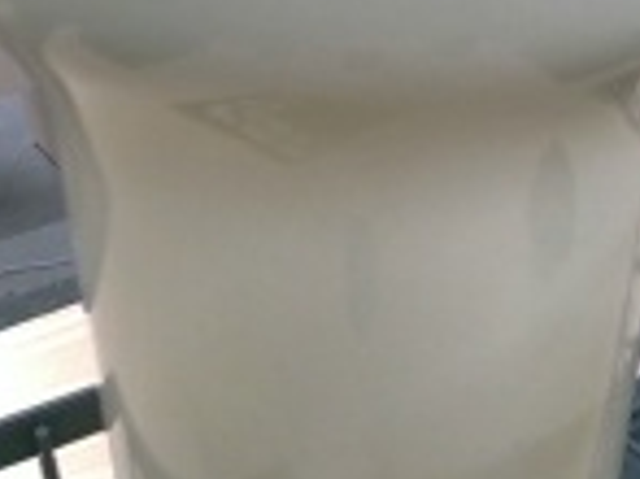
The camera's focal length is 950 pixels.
Q: Checking: how far is the spot at 71,315 from my camera right now, in centimetres?
A: approx. 38.7 cm
Q: The spot at 354,154 to the spot at 193,163, how far, in centimetres?
A: approx. 1.7 cm
Q: Give the depth of the spot at 193,163 relative to the camera. [centimetres]
A: approx. 9.6 cm
